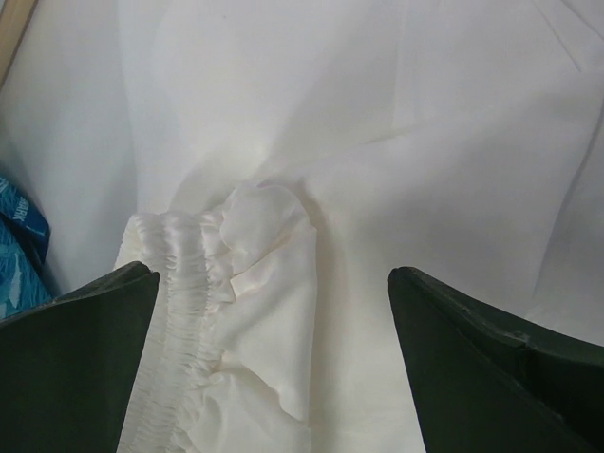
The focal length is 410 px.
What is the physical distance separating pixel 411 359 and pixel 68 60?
31.7 centimetres

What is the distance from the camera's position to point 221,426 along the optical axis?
8.00 inches

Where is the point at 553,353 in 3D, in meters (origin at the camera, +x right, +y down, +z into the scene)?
(0.043, 0.022, 0.072)

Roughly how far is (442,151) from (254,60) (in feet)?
0.36

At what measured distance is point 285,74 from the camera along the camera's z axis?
0.21 meters

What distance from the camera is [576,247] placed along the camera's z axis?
16.3cm

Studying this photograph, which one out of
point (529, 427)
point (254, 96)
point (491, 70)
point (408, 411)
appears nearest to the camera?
point (529, 427)

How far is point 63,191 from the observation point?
0.33 meters

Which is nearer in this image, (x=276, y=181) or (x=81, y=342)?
(x=81, y=342)

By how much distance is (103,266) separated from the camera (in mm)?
319

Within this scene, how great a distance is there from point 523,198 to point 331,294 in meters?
0.09

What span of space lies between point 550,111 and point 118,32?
0.26 meters

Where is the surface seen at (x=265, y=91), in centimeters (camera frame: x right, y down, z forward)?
(-2.0, -7.3, 22.0)

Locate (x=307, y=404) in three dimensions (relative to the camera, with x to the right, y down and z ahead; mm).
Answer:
(2, 82, 189)

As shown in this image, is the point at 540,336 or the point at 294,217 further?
the point at 294,217

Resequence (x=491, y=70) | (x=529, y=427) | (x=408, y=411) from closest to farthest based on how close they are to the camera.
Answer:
(x=529, y=427), (x=491, y=70), (x=408, y=411)

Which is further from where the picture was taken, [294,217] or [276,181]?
[276,181]

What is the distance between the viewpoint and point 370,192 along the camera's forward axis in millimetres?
201

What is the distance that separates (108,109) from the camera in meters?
0.28

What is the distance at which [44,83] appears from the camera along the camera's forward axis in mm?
317

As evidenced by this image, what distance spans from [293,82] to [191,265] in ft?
0.35

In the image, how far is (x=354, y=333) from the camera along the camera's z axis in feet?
0.65

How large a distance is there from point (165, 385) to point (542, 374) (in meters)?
0.19
